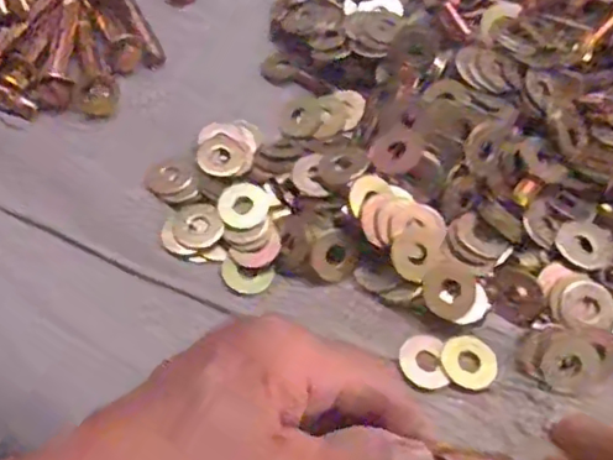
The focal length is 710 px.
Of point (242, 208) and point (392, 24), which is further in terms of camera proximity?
point (392, 24)

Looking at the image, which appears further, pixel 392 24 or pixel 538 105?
pixel 392 24

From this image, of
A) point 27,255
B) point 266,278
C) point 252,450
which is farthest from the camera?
point 27,255

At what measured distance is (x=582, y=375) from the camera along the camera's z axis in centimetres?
27.0

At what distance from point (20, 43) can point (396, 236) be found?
0.197 metres

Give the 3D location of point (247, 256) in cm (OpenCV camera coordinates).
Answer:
(-2.4, 1.1, 28.4)

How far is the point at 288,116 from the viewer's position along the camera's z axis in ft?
1.082

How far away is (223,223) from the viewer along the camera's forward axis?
288mm

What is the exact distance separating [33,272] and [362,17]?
19.5cm

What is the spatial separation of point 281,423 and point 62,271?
0.552ft

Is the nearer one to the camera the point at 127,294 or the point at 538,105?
the point at 538,105

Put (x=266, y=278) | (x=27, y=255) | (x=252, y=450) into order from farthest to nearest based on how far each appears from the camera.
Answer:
1. (x=27, y=255)
2. (x=266, y=278)
3. (x=252, y=450)

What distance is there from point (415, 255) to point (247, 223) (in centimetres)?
6.8

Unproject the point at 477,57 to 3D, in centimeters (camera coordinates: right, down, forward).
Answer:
(7.0, -7.1, 29.7)

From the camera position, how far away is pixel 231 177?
30.1 centimetres

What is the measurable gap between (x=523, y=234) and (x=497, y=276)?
0.021 metres

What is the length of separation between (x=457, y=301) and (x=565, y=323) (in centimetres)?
4.0

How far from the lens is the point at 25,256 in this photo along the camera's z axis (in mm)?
313

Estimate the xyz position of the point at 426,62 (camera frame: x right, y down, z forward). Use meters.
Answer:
(0.052, -0.073, 0.311)

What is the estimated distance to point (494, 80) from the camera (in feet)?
0.972

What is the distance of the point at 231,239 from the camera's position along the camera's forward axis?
28.7 centimetres

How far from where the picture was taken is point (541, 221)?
28.8 cm

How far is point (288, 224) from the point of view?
11.41 inches
